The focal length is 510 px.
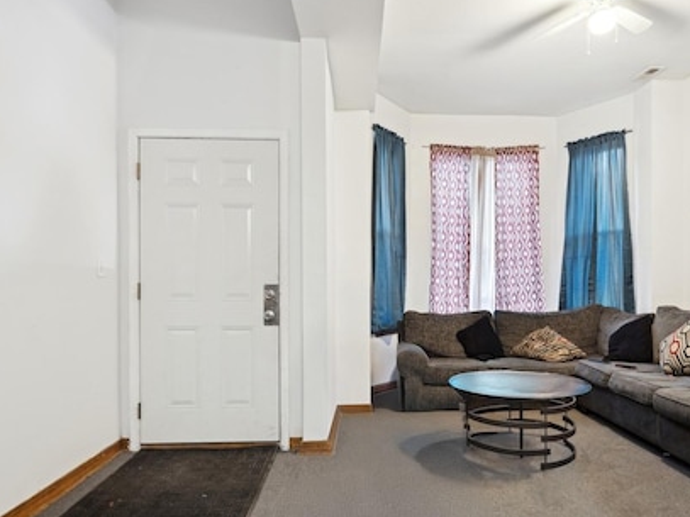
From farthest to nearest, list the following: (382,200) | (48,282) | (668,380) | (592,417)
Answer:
(382,200), (592,417), (668,380), (48,282)

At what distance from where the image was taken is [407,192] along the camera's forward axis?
5389mm

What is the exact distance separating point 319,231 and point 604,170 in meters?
3.28

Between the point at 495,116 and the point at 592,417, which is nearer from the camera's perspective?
the point at 592,417

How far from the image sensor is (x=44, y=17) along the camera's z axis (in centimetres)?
274

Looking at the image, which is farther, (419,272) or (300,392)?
(419,272)

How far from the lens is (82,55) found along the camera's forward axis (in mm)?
3071

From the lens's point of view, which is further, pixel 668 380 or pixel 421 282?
pixel 421 282

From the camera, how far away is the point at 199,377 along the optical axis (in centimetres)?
334

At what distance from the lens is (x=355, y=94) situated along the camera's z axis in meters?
4.01

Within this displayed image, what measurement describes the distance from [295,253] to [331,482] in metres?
1.39

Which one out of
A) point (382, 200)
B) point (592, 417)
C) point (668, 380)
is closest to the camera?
point (668, 380)

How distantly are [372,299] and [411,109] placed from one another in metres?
2.09

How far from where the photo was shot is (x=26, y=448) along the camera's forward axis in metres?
2.46

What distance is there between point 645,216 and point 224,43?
12.7ft

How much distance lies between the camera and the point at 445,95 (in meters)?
4.96

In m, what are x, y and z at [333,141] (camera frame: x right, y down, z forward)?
(-0.08, -0.94, 4.21)

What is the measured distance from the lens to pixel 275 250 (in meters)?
3.35

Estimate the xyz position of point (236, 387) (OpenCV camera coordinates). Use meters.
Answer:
(-0.69, 0.83, 3.33)

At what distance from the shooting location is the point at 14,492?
93.8 inches

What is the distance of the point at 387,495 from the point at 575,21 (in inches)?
124

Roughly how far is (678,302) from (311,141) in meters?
3.68

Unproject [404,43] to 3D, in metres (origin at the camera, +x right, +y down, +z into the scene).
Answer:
(0.46, -1.62, 3.93)
